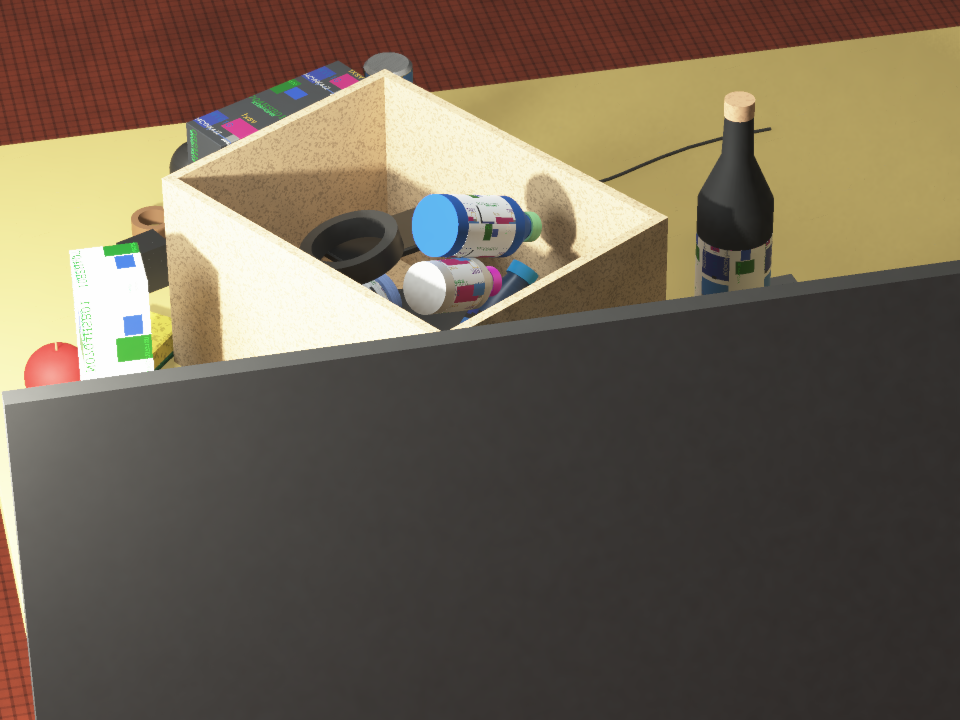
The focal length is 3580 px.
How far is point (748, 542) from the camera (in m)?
3.217
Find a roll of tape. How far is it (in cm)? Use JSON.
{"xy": [356, 229], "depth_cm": 357.5}
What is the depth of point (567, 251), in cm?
357.3
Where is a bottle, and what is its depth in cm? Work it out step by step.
Location: (734, 210)
Edge pixels: (699, 192), (772, 195)
Size in pixels = sqrt((772 - 699)^2 + (195 - 192)^2) = 73 px
True size ≈ 7.2 cm
Depth = focal length * true size / size in pixels = 3580 * 7.2 / 73 = 353.1 cm
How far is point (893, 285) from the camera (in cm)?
309.1
